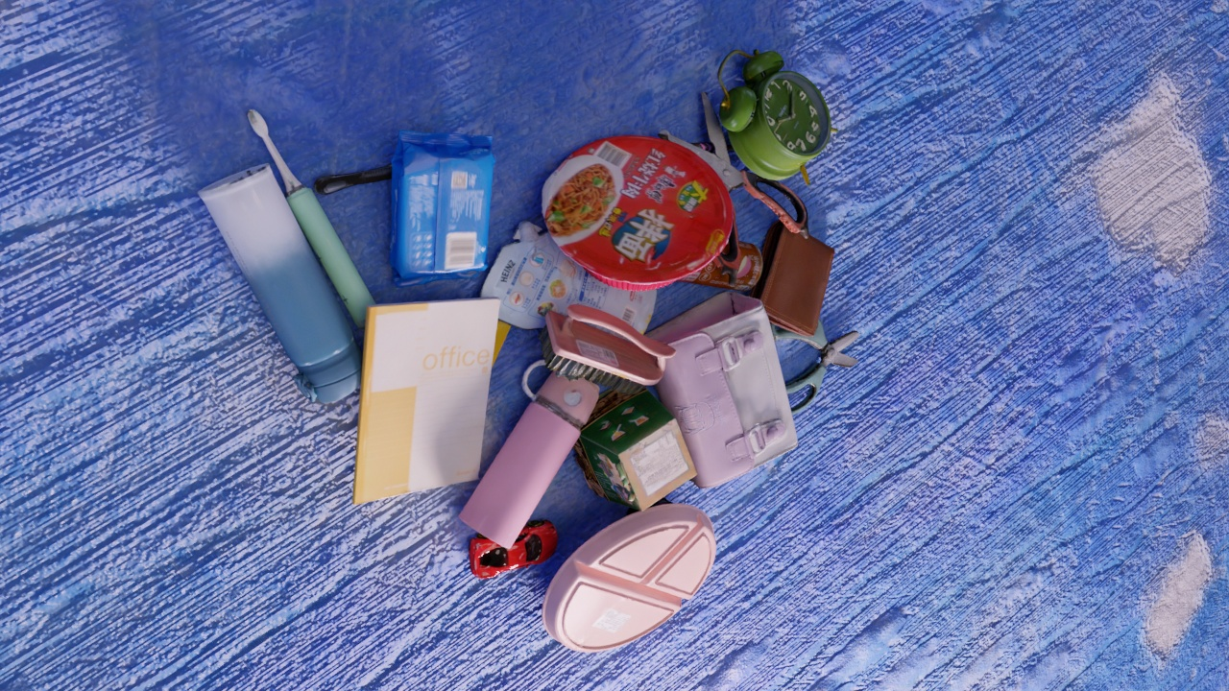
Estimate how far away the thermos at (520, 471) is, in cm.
94.5
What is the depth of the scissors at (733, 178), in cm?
99.0
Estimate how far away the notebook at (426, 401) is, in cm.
87.7
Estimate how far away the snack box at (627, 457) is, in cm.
98.9
